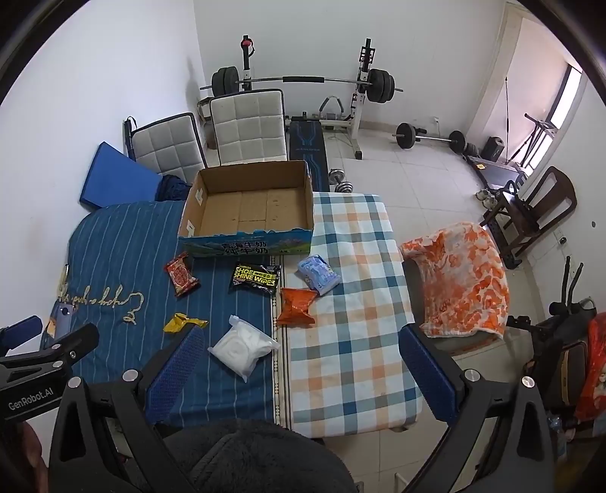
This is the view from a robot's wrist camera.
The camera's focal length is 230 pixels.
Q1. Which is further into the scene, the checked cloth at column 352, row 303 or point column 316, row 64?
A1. My answer is point column 316, row 64.

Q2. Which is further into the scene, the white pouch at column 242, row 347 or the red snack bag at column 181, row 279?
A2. My answer is the red snack bag.

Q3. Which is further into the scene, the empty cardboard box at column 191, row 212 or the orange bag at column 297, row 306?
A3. My answer is the empty cardboard box.

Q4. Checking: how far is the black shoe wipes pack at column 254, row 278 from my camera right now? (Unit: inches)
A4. The black shoe wipes pack at column 254, row 278 sits about 21.8 in away.

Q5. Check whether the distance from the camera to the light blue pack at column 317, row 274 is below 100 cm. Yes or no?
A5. yes

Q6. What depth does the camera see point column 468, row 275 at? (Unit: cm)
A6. The camera is 55.4 cm from point column 468, row 275.

